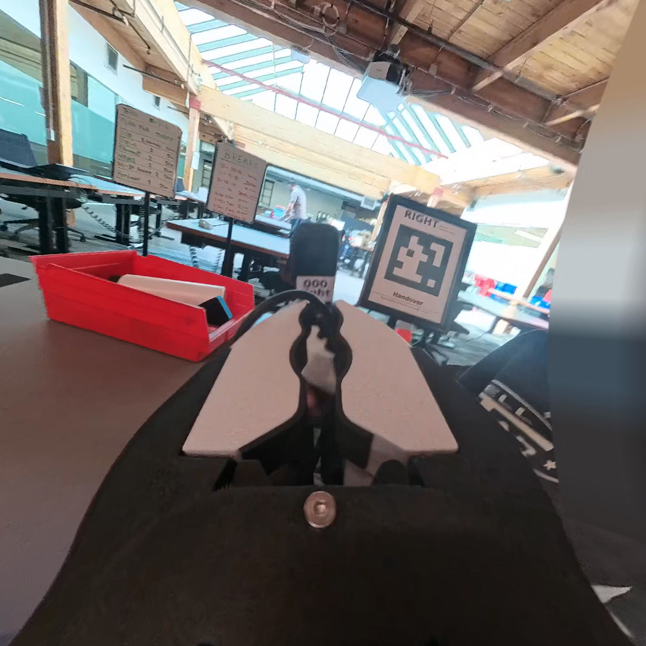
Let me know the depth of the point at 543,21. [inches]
104.1 in, roughly.
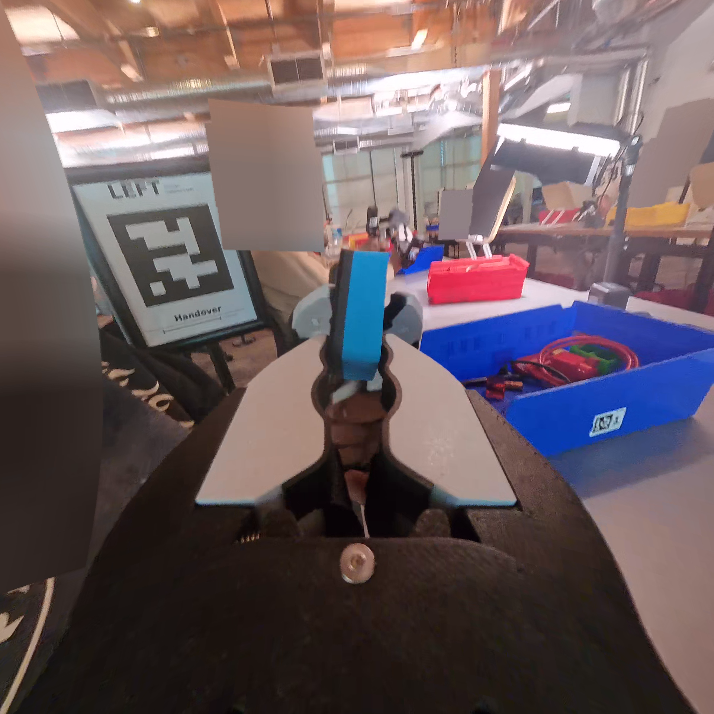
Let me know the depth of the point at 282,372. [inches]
4.0 in, roughly.
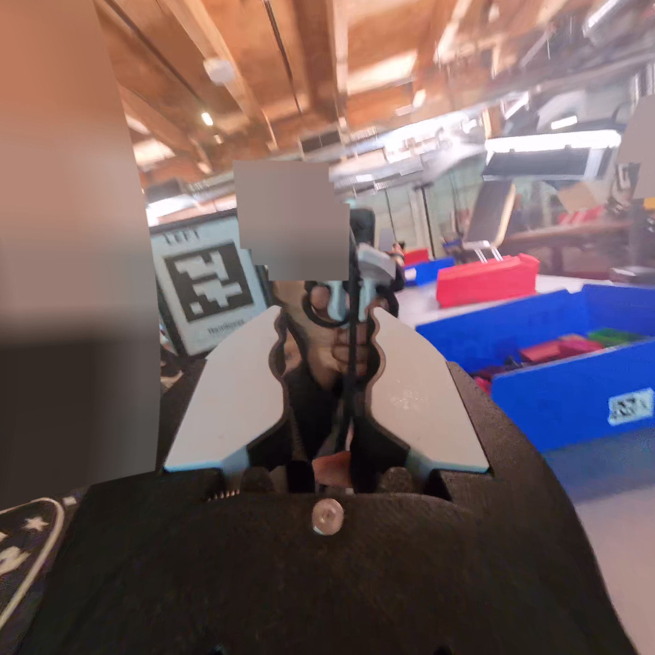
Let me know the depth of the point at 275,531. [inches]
1.9 in, roughly.
